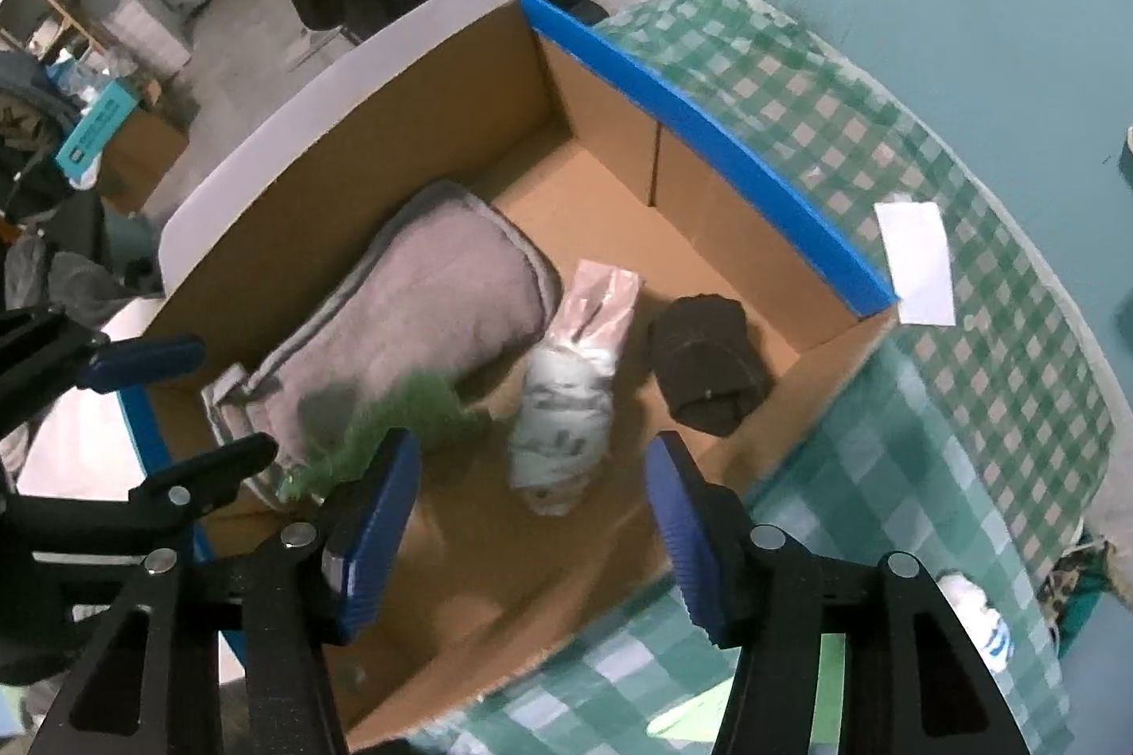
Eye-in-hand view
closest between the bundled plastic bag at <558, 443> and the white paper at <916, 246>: bundled plastic bag
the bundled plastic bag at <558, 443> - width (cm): 4
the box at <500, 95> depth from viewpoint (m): 0.26
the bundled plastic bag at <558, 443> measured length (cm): 12
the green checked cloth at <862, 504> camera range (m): 0.22
